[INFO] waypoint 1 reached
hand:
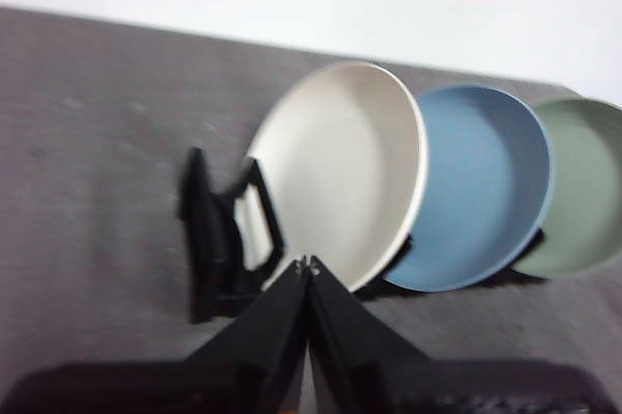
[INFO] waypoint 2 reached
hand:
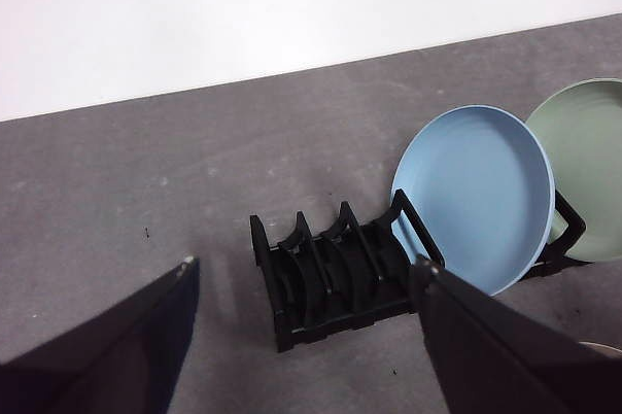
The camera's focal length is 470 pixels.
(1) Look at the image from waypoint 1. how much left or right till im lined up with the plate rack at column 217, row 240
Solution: It comes to 0.064m left.
